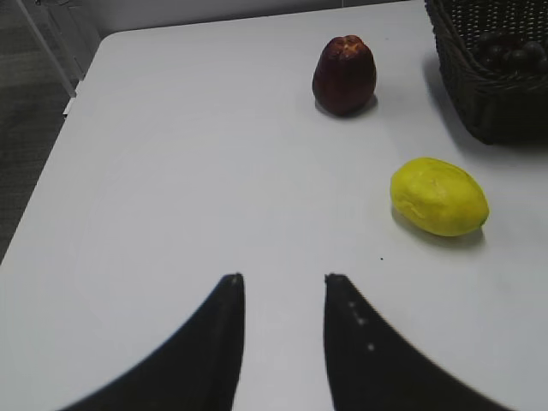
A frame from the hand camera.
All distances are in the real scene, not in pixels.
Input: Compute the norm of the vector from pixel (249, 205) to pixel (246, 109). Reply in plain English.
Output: The distance is about 0.144 m.
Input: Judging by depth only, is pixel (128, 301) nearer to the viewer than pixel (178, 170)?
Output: Yes
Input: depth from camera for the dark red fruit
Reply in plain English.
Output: 0.434 m.
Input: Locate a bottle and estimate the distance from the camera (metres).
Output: I can't find the bottle in this picture.
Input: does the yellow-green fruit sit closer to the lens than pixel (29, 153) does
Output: Yes
